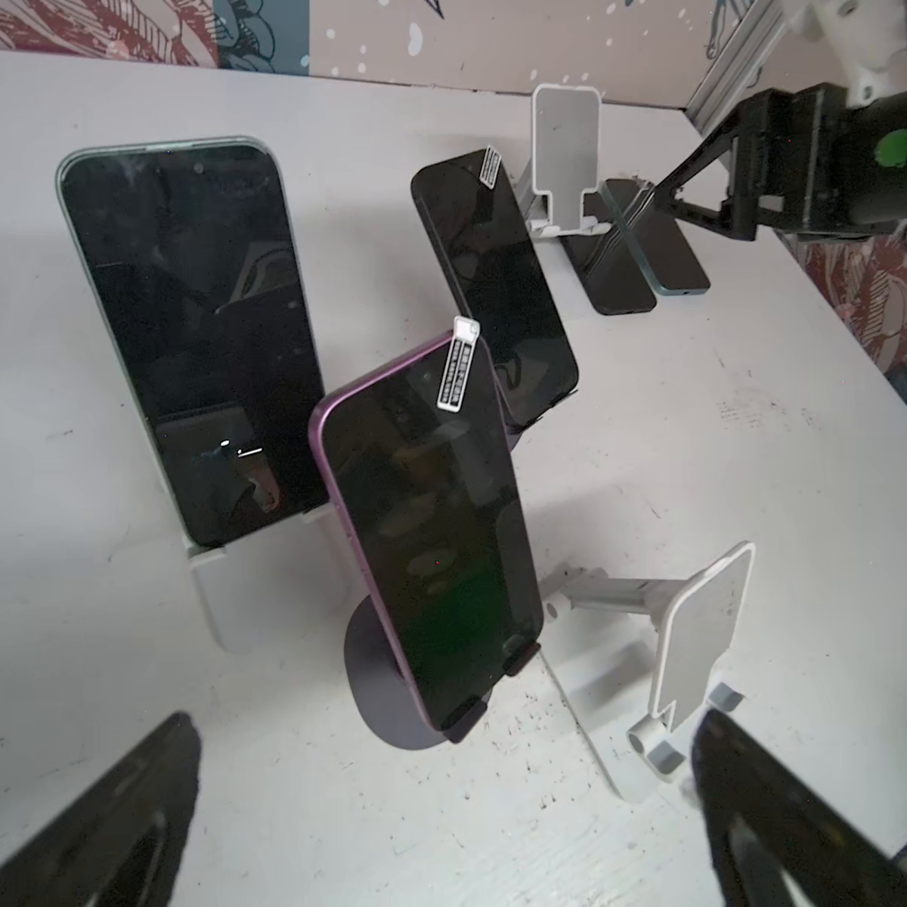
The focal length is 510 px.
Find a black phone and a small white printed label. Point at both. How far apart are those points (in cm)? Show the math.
Black phone: at (176, 212), depth ≈ 17.6 cm
Small white printed label: at (463, 338), depth ≈ 17.5 cm
Offset in the image plane ≈ 10.7 cm
Depth offset = 17.6 - 17.5 = 0.1 cm
Distance = √(offset in the image plane² + depth offset²) = √(10.7² + 0.1²) = 10.7 cm
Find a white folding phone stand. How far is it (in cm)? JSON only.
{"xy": [614, 669], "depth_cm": 31.0}
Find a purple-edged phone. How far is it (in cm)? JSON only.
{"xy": [418, 474], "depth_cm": 17.6}
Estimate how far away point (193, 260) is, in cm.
18.3
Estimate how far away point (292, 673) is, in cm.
26.3
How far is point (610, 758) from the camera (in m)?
0.286
